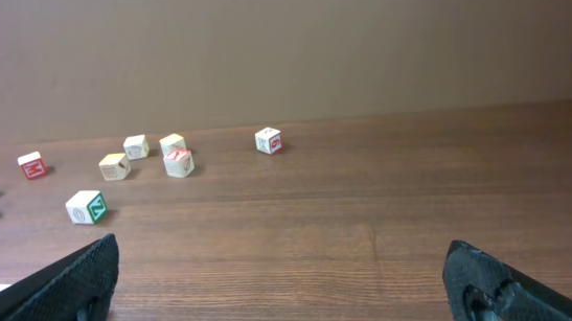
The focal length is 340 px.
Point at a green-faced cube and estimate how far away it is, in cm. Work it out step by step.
Pixel: (86, 205)
Endpoints: (86, 190), (86, 223)
Span in the image = 223 - 190 = 33 px
Actual span ≈ 4.0 cm
Distance = focal length × actual span / span in the image = 340 × 4.0 / 33 = 41.2 cm
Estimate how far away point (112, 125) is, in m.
0.664
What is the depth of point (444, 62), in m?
0.583
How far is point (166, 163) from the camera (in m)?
0.499
